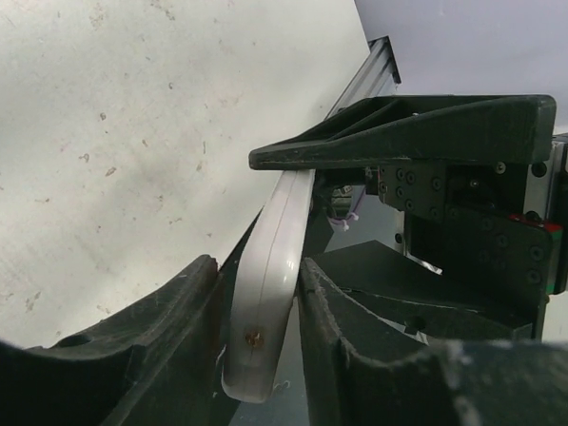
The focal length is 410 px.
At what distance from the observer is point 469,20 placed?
0.662 meters

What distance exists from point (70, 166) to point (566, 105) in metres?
0.756

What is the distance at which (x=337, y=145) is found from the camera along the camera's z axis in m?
0.178

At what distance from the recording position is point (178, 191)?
1.290 ft

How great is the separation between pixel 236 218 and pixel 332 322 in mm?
379

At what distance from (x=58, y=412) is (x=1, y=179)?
28.4 centimetres

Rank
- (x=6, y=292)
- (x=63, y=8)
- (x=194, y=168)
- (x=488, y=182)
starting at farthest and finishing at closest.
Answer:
(x=194, y=168), (x=63, y=8), (x=6, y=292), (x=488, y=182)

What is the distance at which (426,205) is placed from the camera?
20.6 centimetres

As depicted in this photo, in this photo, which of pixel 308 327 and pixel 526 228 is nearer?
pixel 308 327

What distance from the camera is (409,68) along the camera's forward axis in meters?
0.769

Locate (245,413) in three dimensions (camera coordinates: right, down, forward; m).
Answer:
(-0.045, 0.234, 0.476)

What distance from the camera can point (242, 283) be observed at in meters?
0.122

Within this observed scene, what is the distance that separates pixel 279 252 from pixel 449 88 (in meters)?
0.740

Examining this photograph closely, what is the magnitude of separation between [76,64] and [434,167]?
0.274 metres

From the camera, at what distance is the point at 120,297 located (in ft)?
1.138

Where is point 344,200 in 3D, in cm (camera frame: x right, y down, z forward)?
(9.4, -2.0, 64.3)

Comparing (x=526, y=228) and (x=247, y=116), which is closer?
(x=526, y=228)

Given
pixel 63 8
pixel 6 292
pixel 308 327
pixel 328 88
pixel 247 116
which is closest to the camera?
pixel 308 327

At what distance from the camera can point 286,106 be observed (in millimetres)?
525

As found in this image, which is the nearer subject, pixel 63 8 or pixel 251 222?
pixel 63 8

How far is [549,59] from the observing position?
0.652 m

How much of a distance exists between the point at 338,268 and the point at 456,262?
0.056m

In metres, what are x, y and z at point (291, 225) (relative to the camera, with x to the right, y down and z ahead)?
(0.003, 0.004, 0.139)
